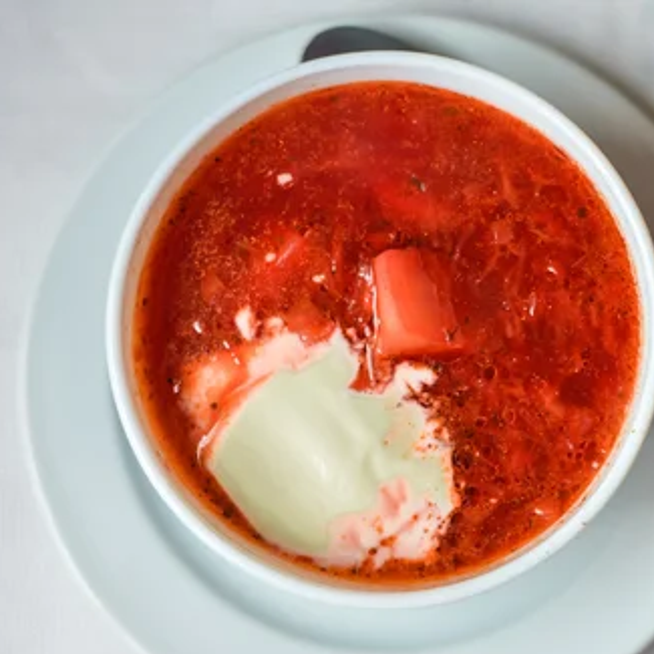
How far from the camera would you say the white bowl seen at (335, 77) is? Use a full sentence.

Seen from the camera, the white bowl seen at (335, 77) lies at a depth of 45.4 cm.

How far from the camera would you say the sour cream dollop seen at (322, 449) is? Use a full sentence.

Seen from the camera, the sour cream dollop seen at (322, 449) lies at a depth of 45.4 cm.

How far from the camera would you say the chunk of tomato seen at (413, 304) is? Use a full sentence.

Seen from the camera, the chunk of tomato seen at (413, 304) lies at a depth of 44.7 cm.

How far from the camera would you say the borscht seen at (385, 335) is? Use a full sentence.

Seen from the camera, the borscht seen at (385, 335) lies at a depth of 45.1 cm.

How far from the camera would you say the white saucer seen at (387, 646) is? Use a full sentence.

Seen from the camera, the white saucer seen at (387, 646) lies at a depth of 47.9 cm.

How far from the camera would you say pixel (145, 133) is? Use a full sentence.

Seen from the camera, pixel (145, 133) lies at a depth of 48.4 cm.

